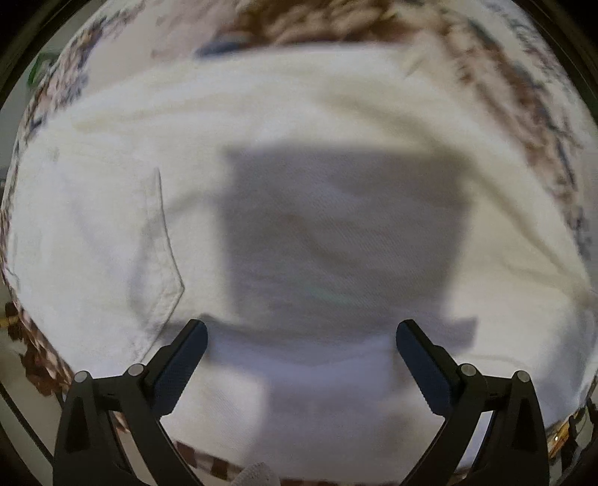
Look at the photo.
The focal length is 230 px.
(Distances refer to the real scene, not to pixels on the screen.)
Tell me the distance between pixel (149, 150) and pixel (370, 141).

~12.4 centimetres

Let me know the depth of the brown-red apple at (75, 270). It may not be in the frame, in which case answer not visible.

not visible

Please report the distance between the lens and pixel (377, 153).

~9.8 centimetres

